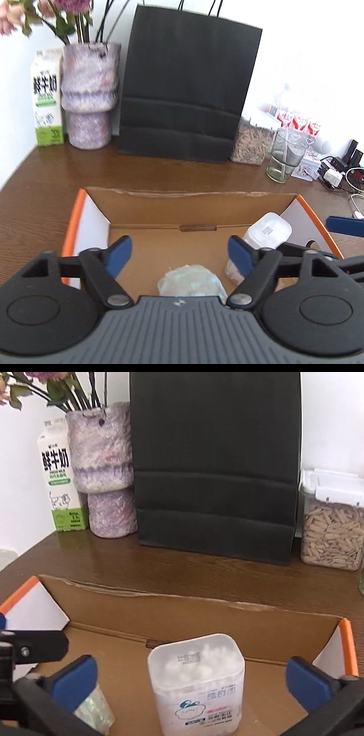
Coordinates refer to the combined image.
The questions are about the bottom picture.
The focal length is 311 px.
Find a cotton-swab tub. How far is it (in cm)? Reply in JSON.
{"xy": [197, 687], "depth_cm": 19.2}
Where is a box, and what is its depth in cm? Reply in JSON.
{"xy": [200, 612], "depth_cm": 28.3}
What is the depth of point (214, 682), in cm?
19.2
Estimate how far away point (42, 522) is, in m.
0.754
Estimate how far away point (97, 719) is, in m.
0.210
